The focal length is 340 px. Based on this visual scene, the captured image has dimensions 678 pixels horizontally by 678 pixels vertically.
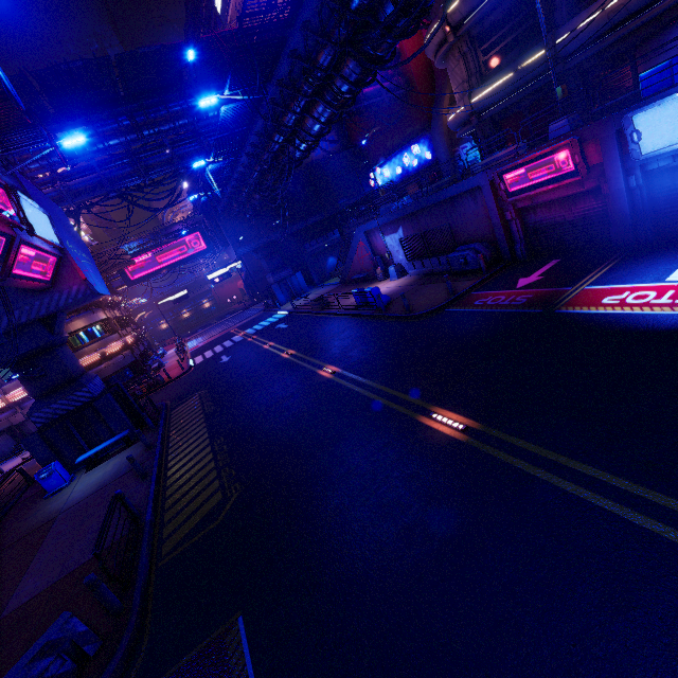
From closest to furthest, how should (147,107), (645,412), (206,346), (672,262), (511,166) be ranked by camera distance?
(645,412) → (672,262) → (511,166) → (147,107) → (206,346)

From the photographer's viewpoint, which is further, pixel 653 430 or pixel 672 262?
pixel 672 262

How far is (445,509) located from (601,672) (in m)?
2.81

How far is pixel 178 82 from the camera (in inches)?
948

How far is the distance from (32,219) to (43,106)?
14030 mm

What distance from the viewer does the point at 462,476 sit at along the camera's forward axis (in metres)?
6.82

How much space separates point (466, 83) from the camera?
20906 millimetres

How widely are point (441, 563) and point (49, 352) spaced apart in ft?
65.7

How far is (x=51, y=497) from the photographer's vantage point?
15398 millimetres

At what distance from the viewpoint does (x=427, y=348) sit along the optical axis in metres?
13.0

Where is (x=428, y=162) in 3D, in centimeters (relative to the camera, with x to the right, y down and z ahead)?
(925, -1823, 3503)

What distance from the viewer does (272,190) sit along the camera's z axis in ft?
93.3

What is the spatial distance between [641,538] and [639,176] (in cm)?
1322

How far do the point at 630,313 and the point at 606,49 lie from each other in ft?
47.8

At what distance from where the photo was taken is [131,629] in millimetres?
6672

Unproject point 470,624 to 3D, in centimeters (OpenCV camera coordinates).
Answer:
(177, 384, 455)

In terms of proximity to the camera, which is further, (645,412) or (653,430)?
(645,412)

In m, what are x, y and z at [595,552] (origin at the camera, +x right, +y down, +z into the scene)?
(3.55, 2.95, 4.68)

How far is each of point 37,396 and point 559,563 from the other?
859 inches

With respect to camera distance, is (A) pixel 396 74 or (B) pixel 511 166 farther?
(A) pixel 396 74

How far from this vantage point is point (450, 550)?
18.3 ft

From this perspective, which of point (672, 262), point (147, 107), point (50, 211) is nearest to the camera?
point (672, 262)

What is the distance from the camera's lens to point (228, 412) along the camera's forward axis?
52.6 ft
